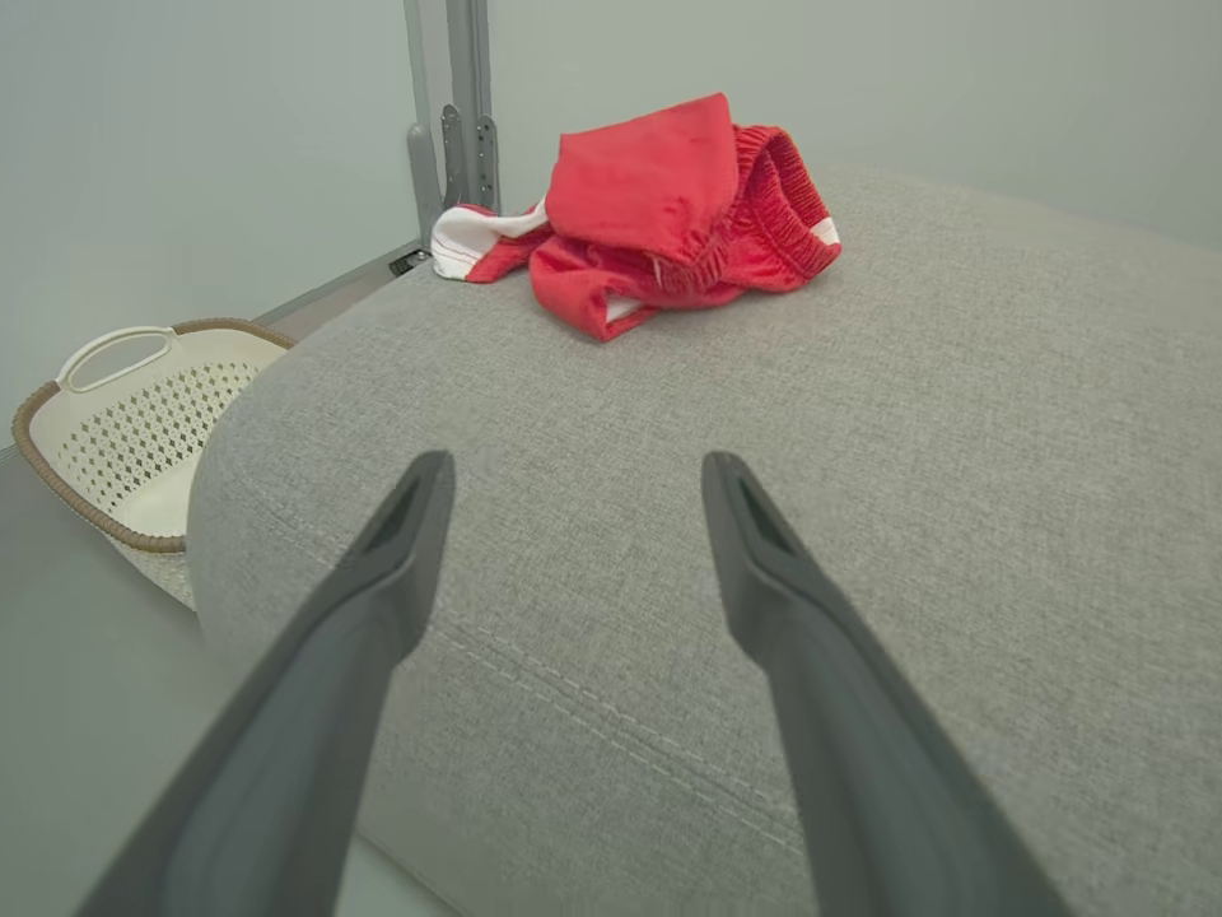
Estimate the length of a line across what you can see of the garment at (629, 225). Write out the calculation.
Real span ≈ 19.5 cm
Opposite edges: (445, 276), (809, 176)
Apparent span = √((809 - 445)² + (276 - 176)²) = 377 px
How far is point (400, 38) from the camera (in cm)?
83.2
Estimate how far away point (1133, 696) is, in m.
0.165
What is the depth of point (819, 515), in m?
0.209
